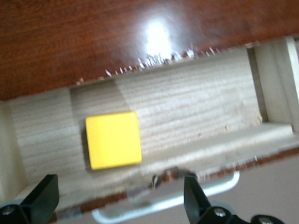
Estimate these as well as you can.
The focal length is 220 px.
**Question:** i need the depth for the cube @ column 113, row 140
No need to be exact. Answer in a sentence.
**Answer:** The range from the camera to the cube @ column 113, row 140 is 20 centimeters.

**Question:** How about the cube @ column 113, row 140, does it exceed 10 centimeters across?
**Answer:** No

